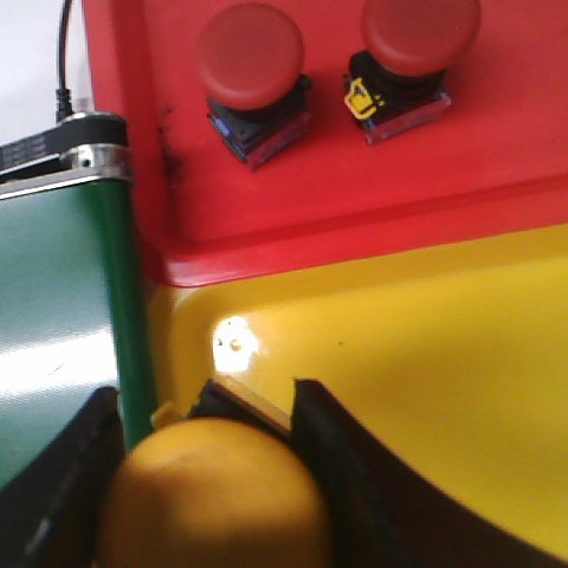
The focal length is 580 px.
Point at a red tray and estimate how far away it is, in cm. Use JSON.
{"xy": [497, 166], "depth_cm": 26.0}
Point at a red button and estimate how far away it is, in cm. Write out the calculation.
Position in the image: (250, 47)
Endpoints: (197, 56), (303, 56)
Apparent size = 303 - 197 = 106 px
Actual size ~ 3.8 cm
Distance from the camera = focal length * actual size / apparent size = 580 * 3.8 / 106 = 20.8 cm
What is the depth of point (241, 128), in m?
0.239
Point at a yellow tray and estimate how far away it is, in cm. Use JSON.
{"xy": [450, 346], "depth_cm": 25.4}
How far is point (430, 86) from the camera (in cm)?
23.0
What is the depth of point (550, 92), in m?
0.260
